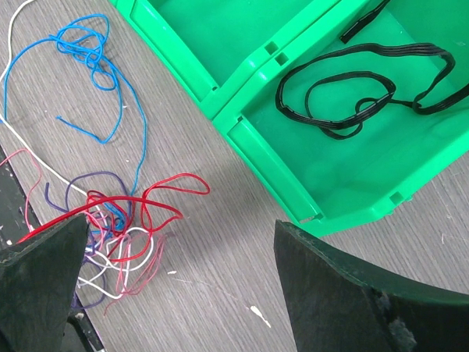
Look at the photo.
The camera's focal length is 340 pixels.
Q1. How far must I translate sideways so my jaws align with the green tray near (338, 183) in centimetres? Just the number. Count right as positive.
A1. 13.2

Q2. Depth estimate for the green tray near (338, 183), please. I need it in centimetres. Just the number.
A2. 28.4

